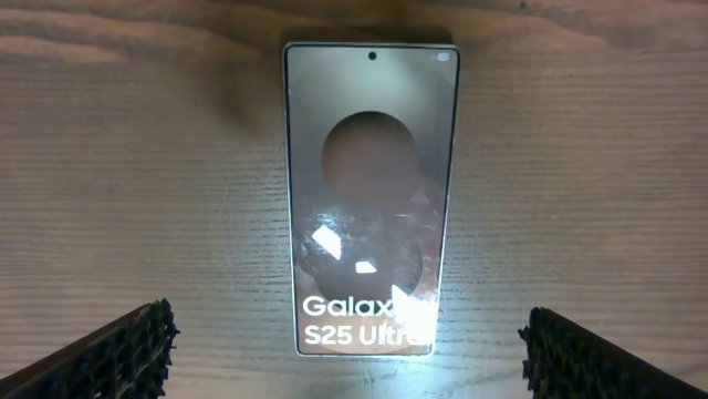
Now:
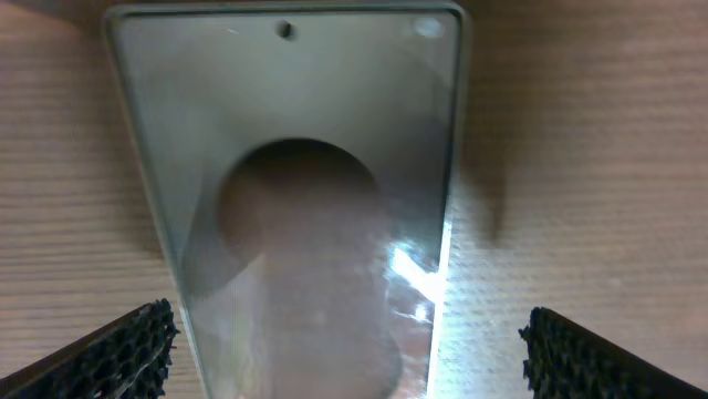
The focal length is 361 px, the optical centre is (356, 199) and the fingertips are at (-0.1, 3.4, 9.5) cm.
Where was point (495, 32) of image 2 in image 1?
[477, 61]
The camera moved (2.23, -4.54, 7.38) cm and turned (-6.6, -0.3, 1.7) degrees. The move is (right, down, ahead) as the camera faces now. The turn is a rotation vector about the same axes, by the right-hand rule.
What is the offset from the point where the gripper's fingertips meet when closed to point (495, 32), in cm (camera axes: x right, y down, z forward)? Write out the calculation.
In image 1: (477, 61)
Lens distortion: small
With the camera's turn undone = (477, 61) rotated by (6.6, 0.3, -1.7) degrees = (481, 7)
Disparity in y = 7 - 32 = -25 px
Pixels from centre = 7 - 199 = -192 px
Depth = (focal length × move down - pixels from centre × move ahead) / disparity = (361 × (-4.54) - (-192) × 7.38) / (-25) = (-1638.94 - (-1416.96)) / (-25) = -221.98 / (-25) = 8.9 cm
Right of the camera = (x - centre x) × depth / focal length = (495 - 356) × 8.9 / 361 = 3.4 cm
Down from the camera = (y - centre y) × depth / focal length = (32 - 199) × 8.9 / 361 = -4.1 cm
From the fingertips = (right, down, depth) - fingertips = (3.4, -4.1, 8.9) - (-0.1, 3.4, 9.5) = (3.5, -7.5, -0.6) cm
Would closing now pinch that exact spot? no
